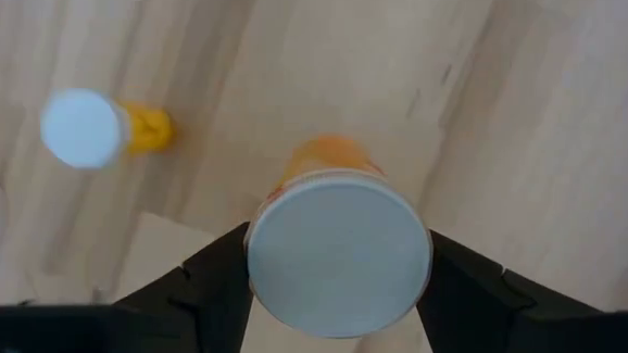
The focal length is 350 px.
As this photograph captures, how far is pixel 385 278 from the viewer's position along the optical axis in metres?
0.076

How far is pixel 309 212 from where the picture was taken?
0.070m

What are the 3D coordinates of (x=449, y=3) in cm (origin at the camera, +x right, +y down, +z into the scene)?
(6.3, -8.0, 16.6)

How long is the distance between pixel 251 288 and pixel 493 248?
14.8 cm

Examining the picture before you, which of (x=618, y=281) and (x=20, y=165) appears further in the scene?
(x=618, y=281)

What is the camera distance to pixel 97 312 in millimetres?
34

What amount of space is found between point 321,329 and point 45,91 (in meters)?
0.171

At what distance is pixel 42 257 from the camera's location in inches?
6.78

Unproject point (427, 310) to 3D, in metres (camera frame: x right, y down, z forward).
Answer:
(0.029, 0.034, 0.089)

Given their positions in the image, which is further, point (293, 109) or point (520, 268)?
point (520, 268)

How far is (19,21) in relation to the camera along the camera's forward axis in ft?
0.516

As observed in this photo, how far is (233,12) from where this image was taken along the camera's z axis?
15.7cm

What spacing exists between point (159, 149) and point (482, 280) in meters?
0.146

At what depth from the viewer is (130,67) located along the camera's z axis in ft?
0.519

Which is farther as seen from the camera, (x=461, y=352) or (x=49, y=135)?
(x=49, y=135)

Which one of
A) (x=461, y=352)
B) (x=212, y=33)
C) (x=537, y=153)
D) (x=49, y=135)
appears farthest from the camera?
(x=537, y=153)

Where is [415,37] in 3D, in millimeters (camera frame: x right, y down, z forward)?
(47, -65, 166)

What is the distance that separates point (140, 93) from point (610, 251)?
0.826 feet

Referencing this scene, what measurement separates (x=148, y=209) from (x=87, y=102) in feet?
0.227

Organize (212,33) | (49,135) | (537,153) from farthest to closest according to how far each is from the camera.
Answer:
(537,153) → (212,33) → (49,135)

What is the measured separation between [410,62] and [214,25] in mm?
91

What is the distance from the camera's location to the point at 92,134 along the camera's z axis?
0.369ft

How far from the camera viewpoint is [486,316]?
6.8 centimetres
